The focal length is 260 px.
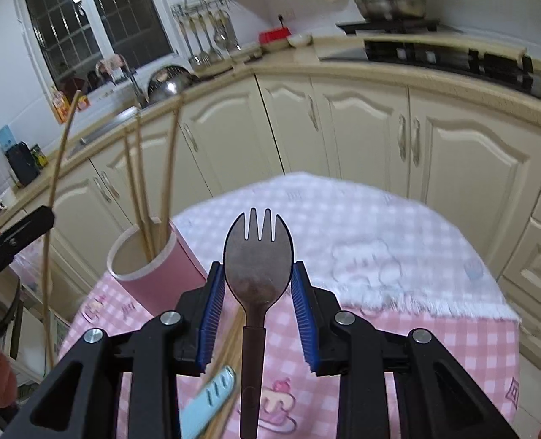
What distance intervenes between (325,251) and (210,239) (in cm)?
16.9

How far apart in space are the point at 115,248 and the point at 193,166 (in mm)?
1021

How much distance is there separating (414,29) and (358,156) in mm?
501

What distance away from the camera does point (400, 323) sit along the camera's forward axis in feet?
0.701

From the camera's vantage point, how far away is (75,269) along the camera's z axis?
1065 millimetres

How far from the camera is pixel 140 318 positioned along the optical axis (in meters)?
0.295

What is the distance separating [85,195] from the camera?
3.135ft

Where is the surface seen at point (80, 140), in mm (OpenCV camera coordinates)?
(-1132, -457, 1200)

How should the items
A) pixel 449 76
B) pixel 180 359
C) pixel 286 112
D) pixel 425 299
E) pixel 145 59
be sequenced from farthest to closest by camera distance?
pixel 145 59, pixel 286 112, pixel 449 76, pixel 425 299, pixel 180 359

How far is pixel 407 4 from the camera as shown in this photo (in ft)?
1.765

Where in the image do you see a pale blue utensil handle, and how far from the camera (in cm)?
(210, 401), 19.3 cm

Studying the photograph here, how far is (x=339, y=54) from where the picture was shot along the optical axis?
33.37 inches

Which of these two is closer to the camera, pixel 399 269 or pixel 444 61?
pixel 399 269

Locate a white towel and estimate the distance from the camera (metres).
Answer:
(361, 241), 0.299 metres

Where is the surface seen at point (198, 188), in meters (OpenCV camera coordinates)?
(-0.362, -0.153, 1.267)

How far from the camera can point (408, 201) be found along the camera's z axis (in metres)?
0.319

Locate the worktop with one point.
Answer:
(456, 359)

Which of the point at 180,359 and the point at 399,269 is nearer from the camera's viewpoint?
the point at 180,359

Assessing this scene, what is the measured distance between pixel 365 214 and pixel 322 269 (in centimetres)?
9.9

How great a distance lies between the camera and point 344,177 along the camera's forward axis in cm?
103.4

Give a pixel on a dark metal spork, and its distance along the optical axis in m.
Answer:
(256, 256), 0.127 m
